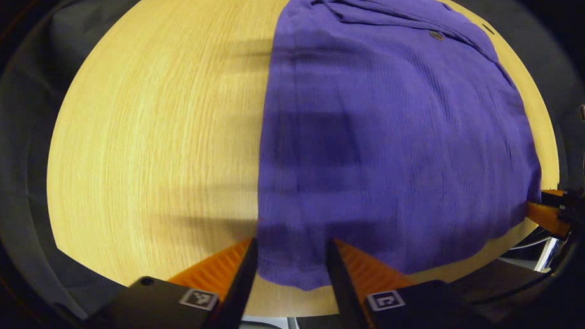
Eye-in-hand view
please estimate depth for the purple shirt at pixel 392,134
Measure in millimetres. 150
From where this photo was taken, how far away is the spot at pixel 354,110 (millimetres)? 154
What's the extra depth of the spot at pixel 157,67 beyond the spot at pixel 241,244 (millimetres)? 55
